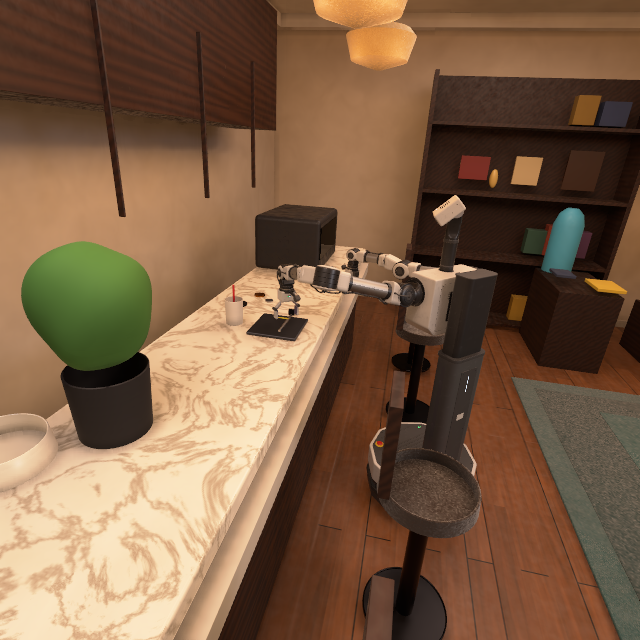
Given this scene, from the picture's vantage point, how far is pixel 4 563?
814mm

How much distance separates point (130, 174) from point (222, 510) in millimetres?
2198

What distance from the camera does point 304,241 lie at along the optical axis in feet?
8.74

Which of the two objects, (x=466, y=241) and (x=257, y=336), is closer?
(x=257, y=336)

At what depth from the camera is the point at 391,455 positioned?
1.27 meters

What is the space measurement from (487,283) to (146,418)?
1.38 m

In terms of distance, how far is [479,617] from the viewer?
5.545 ft

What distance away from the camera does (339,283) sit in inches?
62.26

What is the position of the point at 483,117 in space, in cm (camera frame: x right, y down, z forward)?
(162.0, -200.7, 406.0)

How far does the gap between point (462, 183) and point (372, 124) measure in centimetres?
120.0

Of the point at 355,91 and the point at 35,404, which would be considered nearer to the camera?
the point at 35,404

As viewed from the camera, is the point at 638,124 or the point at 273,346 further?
the point at 638,124

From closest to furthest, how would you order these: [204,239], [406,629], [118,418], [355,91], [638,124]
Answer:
[118,418] → [406,629] → [204,239] → [638,124] → [355,91]

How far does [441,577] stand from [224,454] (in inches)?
52.54

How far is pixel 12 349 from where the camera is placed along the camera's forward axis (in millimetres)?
1844

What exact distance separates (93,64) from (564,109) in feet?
13.54

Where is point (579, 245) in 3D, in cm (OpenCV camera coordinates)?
(260.5, -74.8, 411.3)

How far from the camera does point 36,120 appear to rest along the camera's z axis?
5.950 ft

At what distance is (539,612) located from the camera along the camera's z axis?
1.72m

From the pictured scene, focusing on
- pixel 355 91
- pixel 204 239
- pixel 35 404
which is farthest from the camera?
pixel 355 91

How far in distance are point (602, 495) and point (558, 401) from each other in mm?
979

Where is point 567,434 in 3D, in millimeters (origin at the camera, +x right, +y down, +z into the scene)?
(1698, 785, 2810)

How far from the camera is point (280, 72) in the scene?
4.56m
